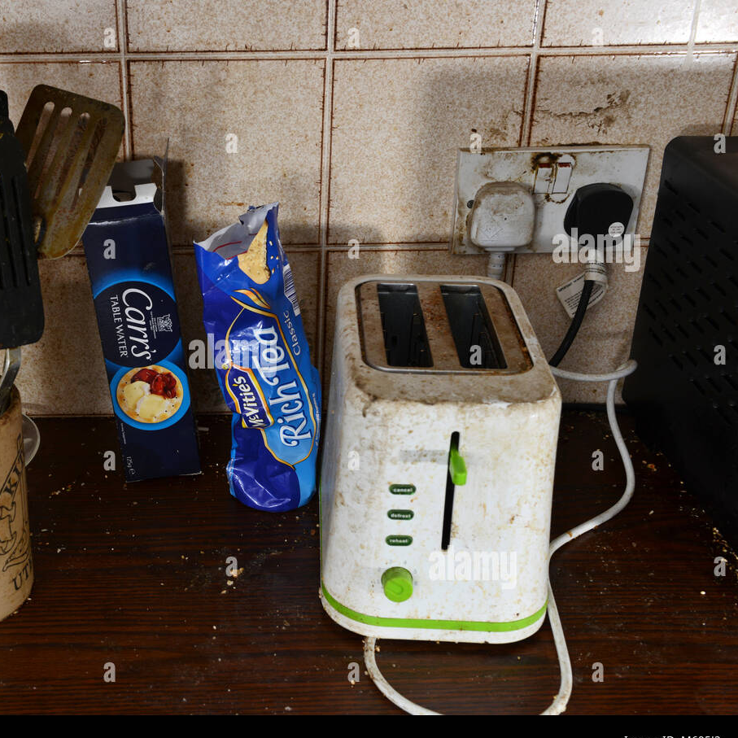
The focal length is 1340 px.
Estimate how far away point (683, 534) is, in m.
0.908
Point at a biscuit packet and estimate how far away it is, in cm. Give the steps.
Position in the image: (260, 362)
Endpoints: (242, 216), (284, 509)
Span in the image = sqrt((284 - 242)^2 + (509 - 216)^2) = 296 px
Physical span ≈ 20.2 cm
Depth = focal length * physical span / span in the image = 1340 * 20.2 / 296 = 91.4 cm
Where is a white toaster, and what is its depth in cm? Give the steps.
Position in the image: (438, 463)
Endpoints: (434, 276), (438, 638)
Span in the image = sqrt((438 - 434)^2 + (638 - 276)^2) = 362 px
Physical span ≈ 21.7 cm
Depth = focal length * physical span / span in the image = 1340 * 21.7 / 362 = 80.3 cm
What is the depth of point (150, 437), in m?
0.970
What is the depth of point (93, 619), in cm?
84.6
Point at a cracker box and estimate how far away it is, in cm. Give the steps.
Position in the image: (140, 325)
Endpoints: (120, 163), (159, 477)
Span in the image = sqrt((159 - 120)^2 + (477 - 163)^2) = 316 px
Physical span ≈ 22.2 cm
Depth = focal length * physical span / span in the image = 1340 * 22.2 / 316 = 94.1 cm
